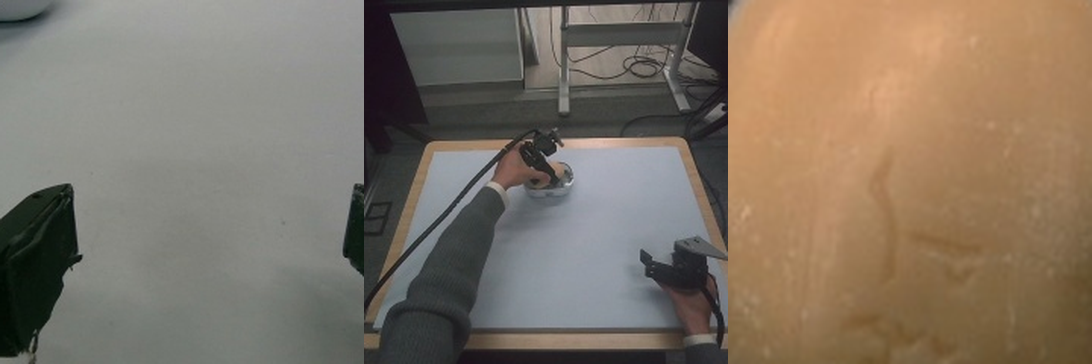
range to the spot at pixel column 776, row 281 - 7.8 cm.
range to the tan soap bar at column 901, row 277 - 7.7 cm.
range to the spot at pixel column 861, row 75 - 8.2 cm.
